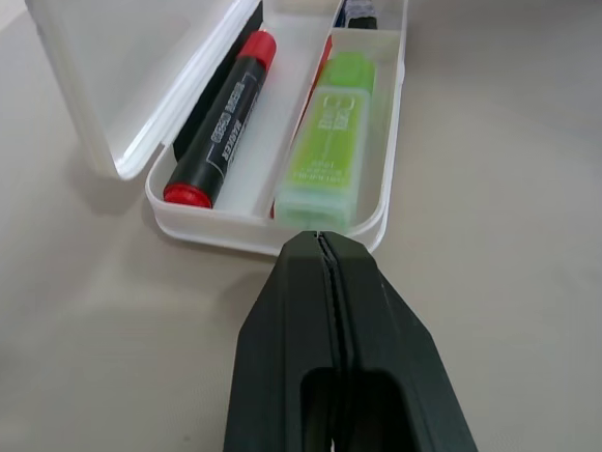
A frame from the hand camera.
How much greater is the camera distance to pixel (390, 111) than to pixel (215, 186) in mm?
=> I'd say 23 millimeters.
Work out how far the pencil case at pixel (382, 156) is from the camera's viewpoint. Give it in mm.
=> Looks like 161 millimeters.
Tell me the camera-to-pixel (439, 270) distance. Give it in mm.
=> Roughly 137 millimeters from the viewpoint.
